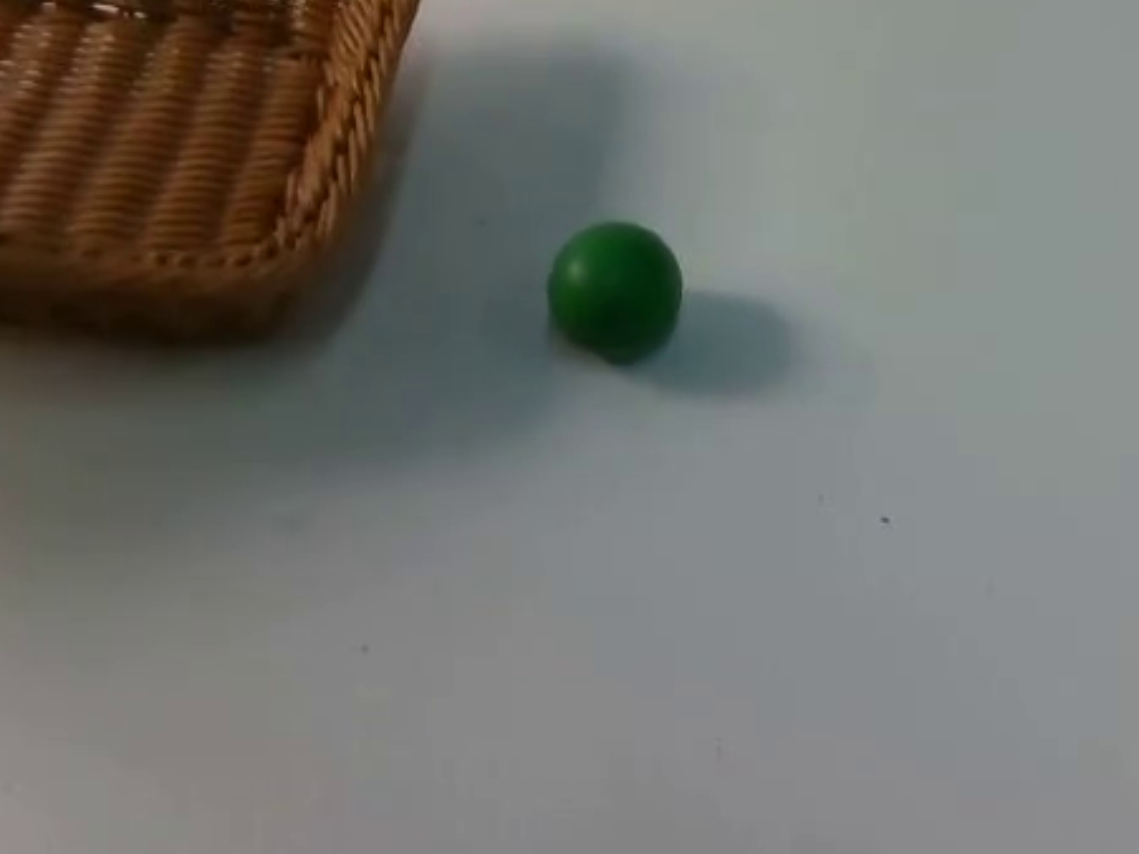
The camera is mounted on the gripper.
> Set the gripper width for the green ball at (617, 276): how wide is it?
4.2 cm
